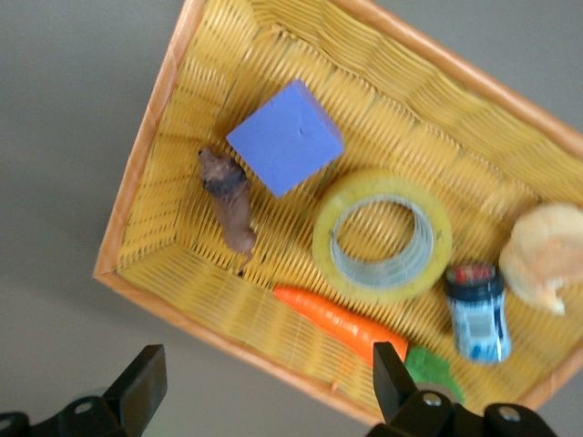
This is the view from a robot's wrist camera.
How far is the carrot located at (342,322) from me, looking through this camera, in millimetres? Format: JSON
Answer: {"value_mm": 342}
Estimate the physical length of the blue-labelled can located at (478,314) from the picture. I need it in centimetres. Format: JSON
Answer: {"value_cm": 8.9}
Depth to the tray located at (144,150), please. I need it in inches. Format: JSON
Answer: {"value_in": 10.2}
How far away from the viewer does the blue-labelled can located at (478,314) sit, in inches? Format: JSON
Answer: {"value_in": 11.8}
